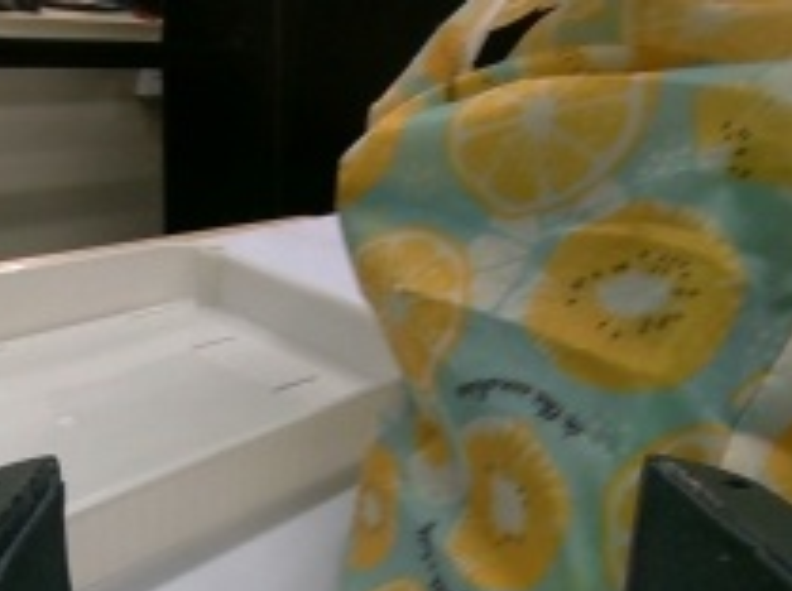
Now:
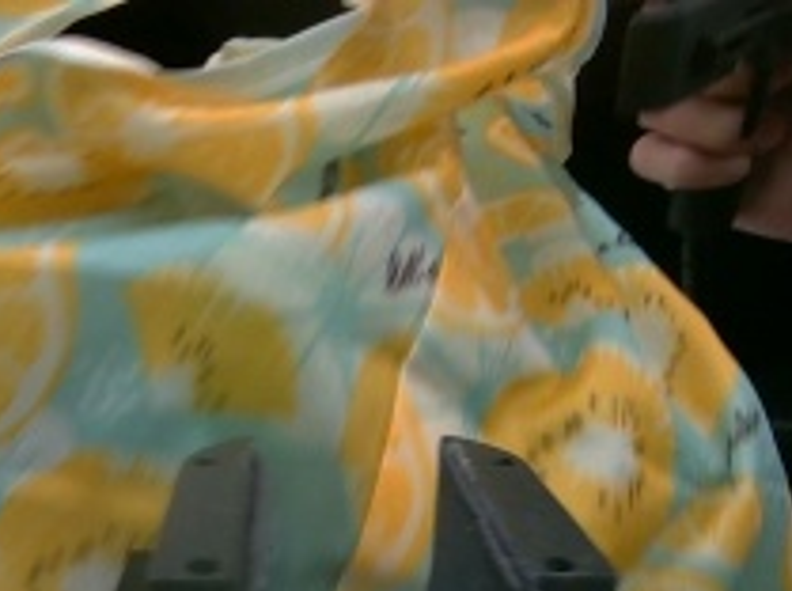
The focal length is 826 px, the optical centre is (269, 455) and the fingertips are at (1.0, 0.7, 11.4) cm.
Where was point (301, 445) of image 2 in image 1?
out of view
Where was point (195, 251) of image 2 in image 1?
[749, 72]
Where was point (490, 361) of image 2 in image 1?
out of view
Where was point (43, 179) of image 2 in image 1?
[602, 58]
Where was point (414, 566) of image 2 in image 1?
out of view
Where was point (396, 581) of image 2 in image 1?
out of view
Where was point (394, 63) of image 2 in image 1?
out of view
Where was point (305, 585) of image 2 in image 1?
[780, 309]
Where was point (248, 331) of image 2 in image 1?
[778, 124]
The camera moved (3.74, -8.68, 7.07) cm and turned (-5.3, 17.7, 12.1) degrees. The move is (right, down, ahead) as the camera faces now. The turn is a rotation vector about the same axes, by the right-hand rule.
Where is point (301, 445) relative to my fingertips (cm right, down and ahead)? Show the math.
Same point in image 1: out of view, so can't triangulate
Depth by eye ~ 12.6 cm
Right of the camera = (x - centre x) * depth / focal length = (301 - 269) * 12.6 / 826 = 0.5 cm
Down from the camera = (y - centre y) * depth / focal length = (445 - 455) * 12.6 / 826 = -0.2 cm
From the fingertips = (right, down, depth) - fingertips = (0.5, -0.2, 12.6) - (1.0, 0.7, 11.4) = (-0.5, -0.9, 1.2) cm
Between the fingers? maybe
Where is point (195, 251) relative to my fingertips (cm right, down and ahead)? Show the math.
Same point in image 1: (749, 72)
Lens distortion: small
With the camera's turn undone = (749, 72) rotated by (5.3, -17.7, -12.1) degrees = (379, -41)
Parallax in y = -41 - 251 = -292 px
Pixels from centre = -41 - 455 = -496 px
Depth = (focal length * move down - pixels from centre * move ahead) / parallax = (826 * (-8.68) - (-496) * 7.07) / (-292) = (-7169.68 - (-3506.72)) / (-292) = -3662.96 / (-292) = 12.5 cm
Right of the camera = (x - centre x) * depth / focal length = (195 - 269) * 12.5 / 826 = -1.1 cm
Down from the camera = (y - centre y) * depth / focal length = (251 - 455) * 12.5 / 826 = -3.1 cm
From the fingertips = (right, down, depth) - fingertips = (-1.1, -3.1, 12.5) - (1.0, 0.7, 11.4) = (-2.1, -3.8, 1.1) cm
Between the fingers? no
